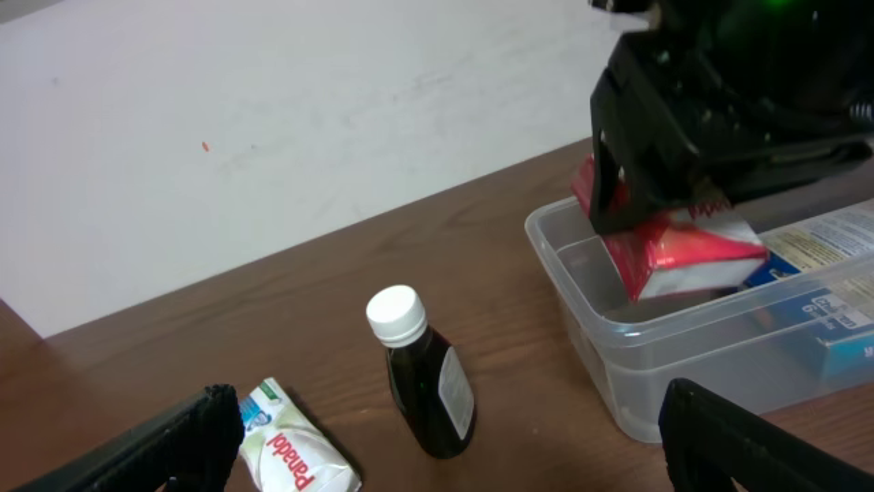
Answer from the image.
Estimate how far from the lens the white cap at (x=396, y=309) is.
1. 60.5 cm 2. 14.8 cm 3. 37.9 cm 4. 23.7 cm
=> 4.
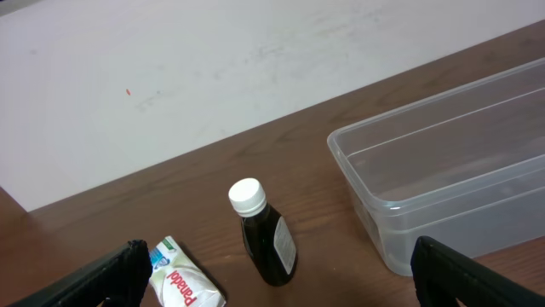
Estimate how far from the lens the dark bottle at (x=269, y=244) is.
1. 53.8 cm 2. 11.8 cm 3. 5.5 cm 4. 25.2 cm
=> 4.
